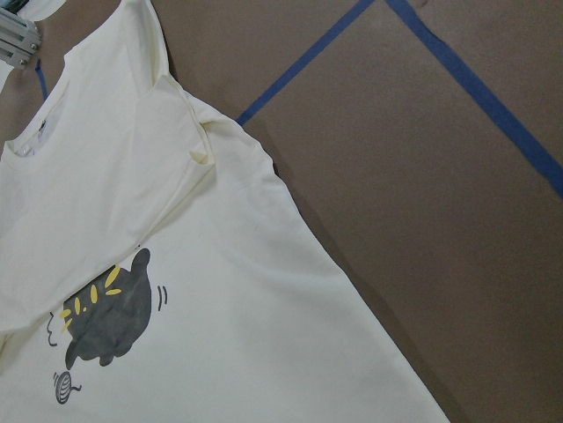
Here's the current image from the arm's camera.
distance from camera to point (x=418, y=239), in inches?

9.8 inches

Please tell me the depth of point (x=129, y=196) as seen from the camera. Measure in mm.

407 millimeters

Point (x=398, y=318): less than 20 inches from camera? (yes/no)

yes

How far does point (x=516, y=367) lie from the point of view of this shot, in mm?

209 millimeters

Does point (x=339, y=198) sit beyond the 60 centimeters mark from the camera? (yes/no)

no

